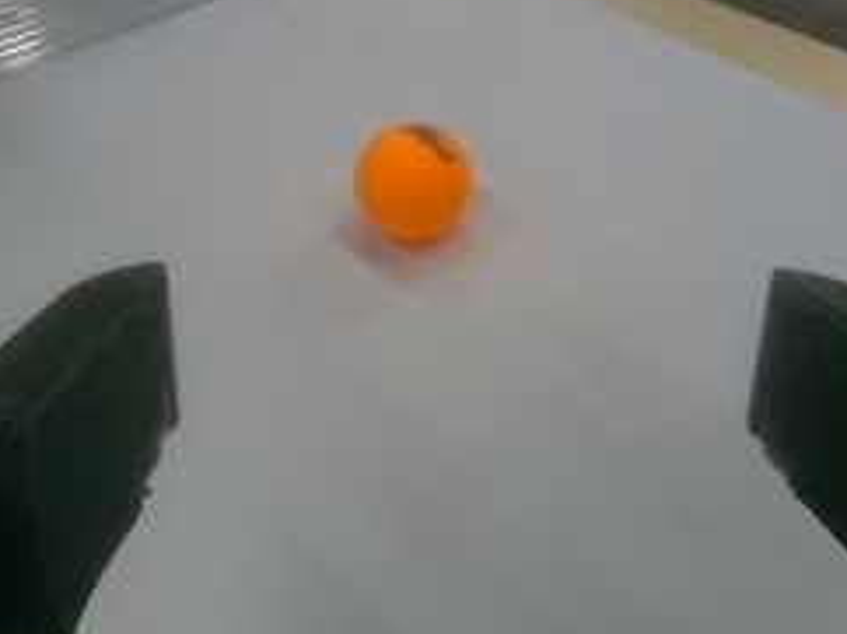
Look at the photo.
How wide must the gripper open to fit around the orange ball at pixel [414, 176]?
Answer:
38 millimeters
